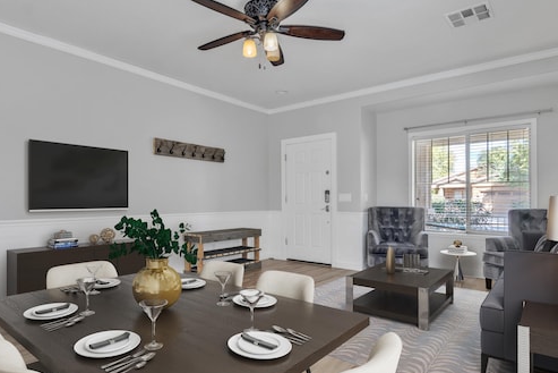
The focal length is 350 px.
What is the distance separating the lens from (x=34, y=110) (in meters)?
3.64

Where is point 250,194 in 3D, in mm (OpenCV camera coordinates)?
(-500, 142, 6195)

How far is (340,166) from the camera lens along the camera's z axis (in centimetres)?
572

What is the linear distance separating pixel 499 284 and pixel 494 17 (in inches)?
95.0

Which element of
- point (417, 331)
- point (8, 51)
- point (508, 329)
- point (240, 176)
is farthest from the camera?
point (240, 176)

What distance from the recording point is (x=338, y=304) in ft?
12.1

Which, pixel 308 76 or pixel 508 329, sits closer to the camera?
pixel 508 329

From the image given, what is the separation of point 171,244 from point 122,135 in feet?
11.1

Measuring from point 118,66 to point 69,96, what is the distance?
0.73 m

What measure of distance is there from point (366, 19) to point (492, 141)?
2889 millimetres

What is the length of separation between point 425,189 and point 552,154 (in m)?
1.64

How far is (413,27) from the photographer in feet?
11.6

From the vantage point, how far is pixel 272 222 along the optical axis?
6.47m

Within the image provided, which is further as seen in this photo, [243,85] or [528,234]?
[243,85]

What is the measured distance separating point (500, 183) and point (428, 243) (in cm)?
127

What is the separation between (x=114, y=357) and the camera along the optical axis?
105cm

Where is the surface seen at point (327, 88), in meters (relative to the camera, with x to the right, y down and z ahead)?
(0.73, -1.47, 5.43)

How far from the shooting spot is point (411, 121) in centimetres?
568

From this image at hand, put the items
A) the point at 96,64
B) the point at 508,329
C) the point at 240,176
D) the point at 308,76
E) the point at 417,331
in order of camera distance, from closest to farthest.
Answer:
1. the point at 508,329
2. the point at 417,331
3. the point at 96,64
4. the point at 308,76
5. the point at 240,176

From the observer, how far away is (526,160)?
4.77 m

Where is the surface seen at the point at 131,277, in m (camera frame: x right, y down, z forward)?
(-0.92, 0.56, 2.19)

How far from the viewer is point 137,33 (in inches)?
143
